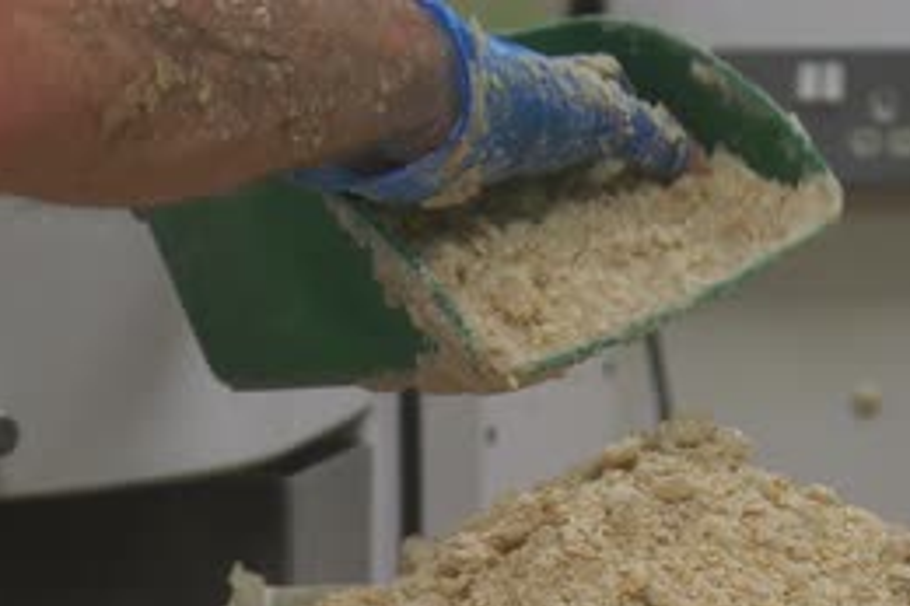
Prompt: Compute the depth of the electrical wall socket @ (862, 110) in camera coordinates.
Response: About 2.496 metres from the camera.

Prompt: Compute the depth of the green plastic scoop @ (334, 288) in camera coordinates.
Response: About 1.716 metres from the camera.

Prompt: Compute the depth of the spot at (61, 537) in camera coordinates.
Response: About 2.259 metres from the camera.

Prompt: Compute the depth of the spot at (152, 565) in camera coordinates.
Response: About 2.265 metres from the camera.

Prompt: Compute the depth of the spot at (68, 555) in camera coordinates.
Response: About 2.262 metres from the camera.

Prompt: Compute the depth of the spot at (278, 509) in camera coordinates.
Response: About 2.226 metres from the camera.

